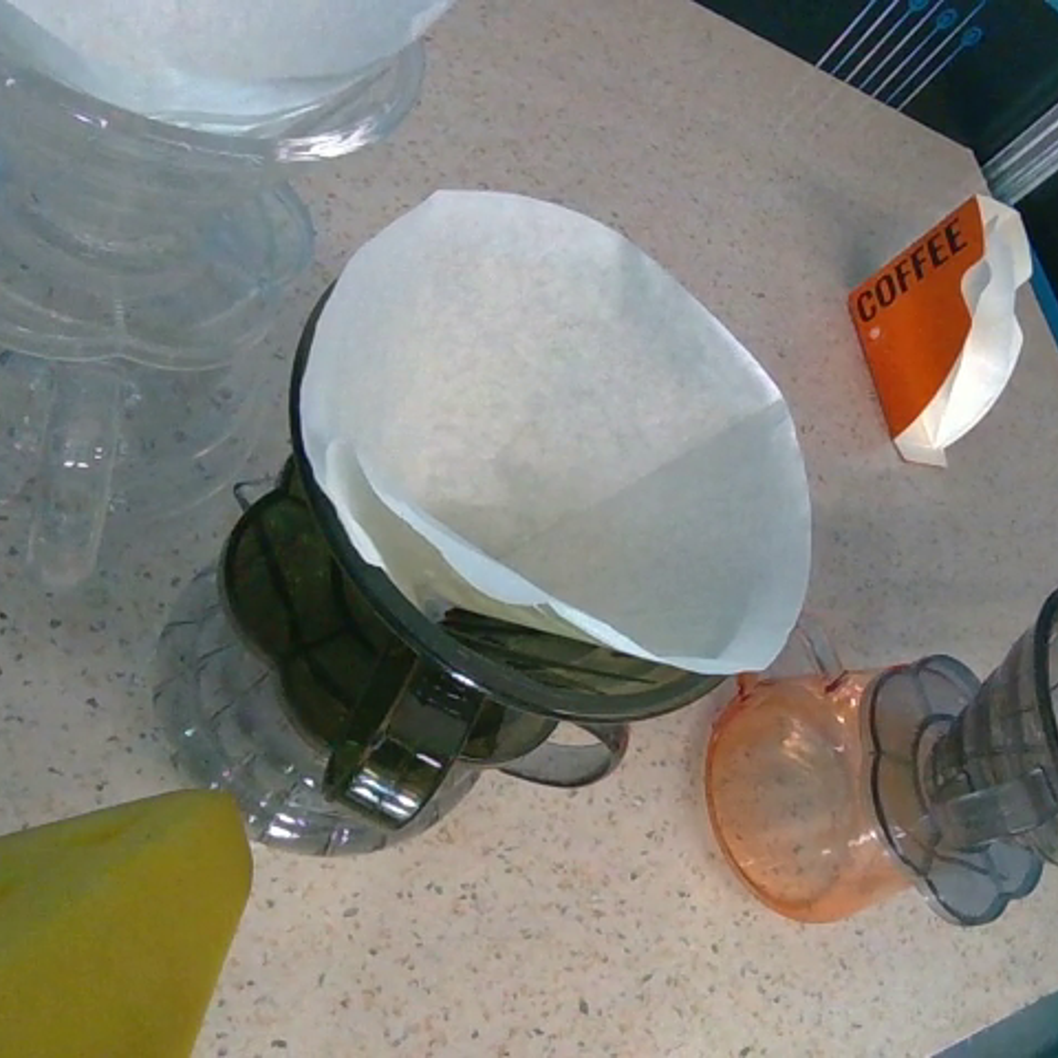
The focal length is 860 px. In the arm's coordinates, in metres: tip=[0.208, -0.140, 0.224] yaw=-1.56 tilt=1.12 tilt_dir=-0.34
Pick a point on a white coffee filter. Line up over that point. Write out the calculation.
White coffee filter: at (556, 419)
Spot straight below the gripper: (229, 952)
Offset right in the image ≈ 0.014 m
Offset up in the image ≈ 0.106 m
Image right, in the arm's axes = (cos(yaw), sin(yaw)) = (cos(-1.56), sin(-1.56)) = (0.011, -1.000)
Image up, in the arm's axes = (-sin(yaw), cos(yaw)) = (1.000, 0.011)
Move = offset right * image right + offset up * image up = 0.014 * (0.011, -1.000) + 0.106 * (1.000, 0.011) = (0.106, -0.013) m
New position = tip + move = (0.208, -0.140) + (0.106, -0.013) = (0.314, -0.153) m
Length of the move = sqrt(0.106^2 + (-0.013)^2) = 0.107 m
Already lined up (within 0.02 m)? 0.107 >= 0.02, so no
